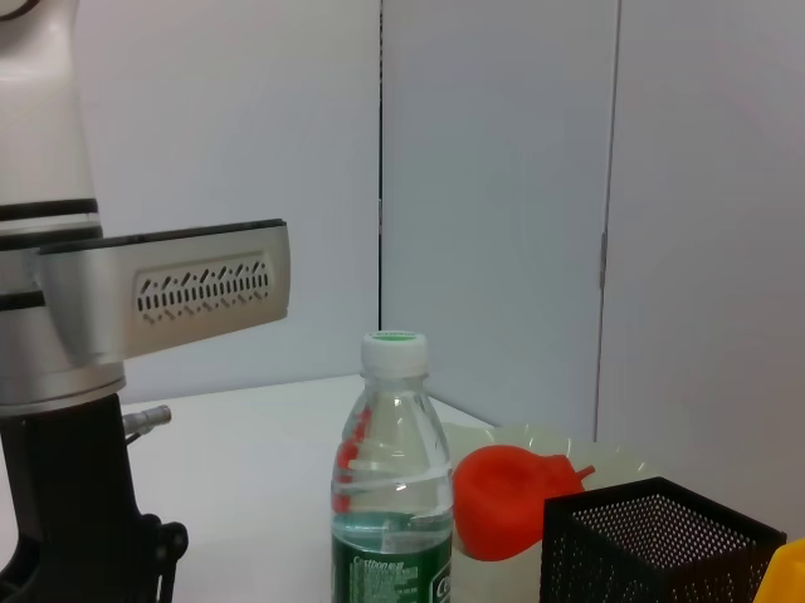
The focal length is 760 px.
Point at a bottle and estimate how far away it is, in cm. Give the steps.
Location: (393, 489)
Opposite edges: (333, 467), (450, 467)
Apparent size = 450 − 333 = 117 px
Physical size ≈ 5.6 cm
Distance = focal length × physical size / apparent size = 760 × 5.6 / 117 = 36.4 cm
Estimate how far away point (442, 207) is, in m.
0.853
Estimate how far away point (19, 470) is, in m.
0.299
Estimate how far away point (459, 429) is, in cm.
60.7
